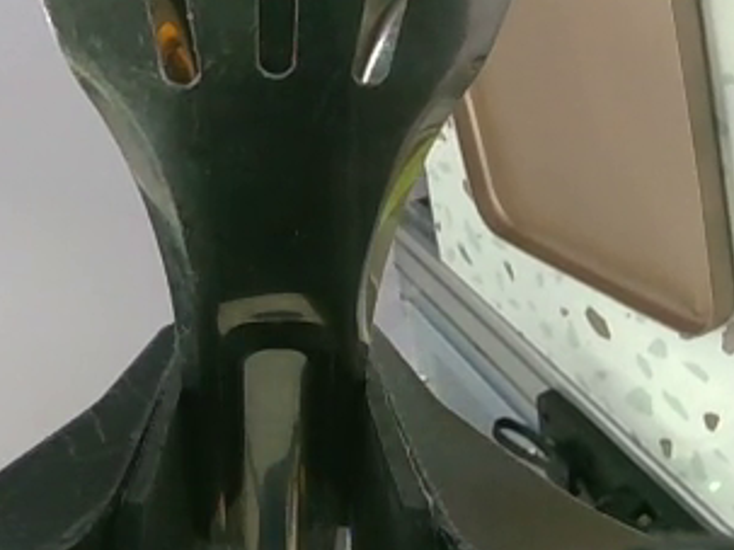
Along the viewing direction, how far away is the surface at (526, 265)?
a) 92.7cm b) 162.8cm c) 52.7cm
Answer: c)
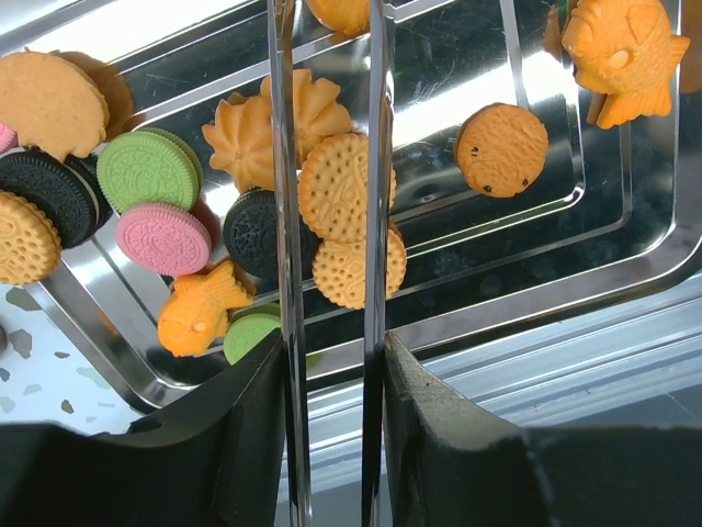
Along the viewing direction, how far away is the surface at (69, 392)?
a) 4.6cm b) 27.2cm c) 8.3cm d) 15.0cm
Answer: b)
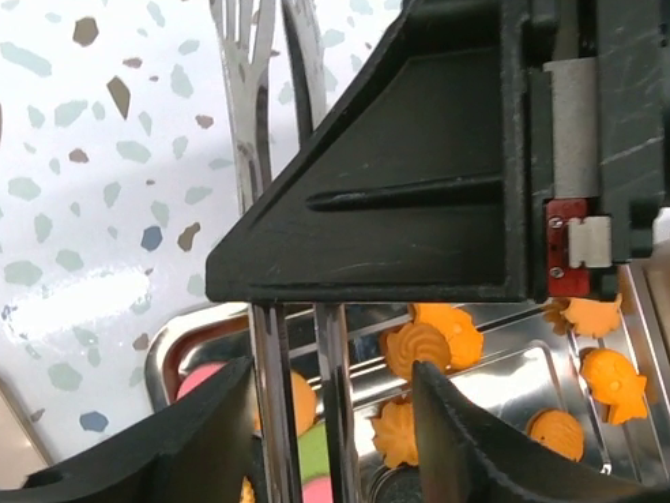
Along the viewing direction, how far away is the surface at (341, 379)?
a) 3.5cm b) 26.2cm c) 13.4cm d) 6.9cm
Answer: c)
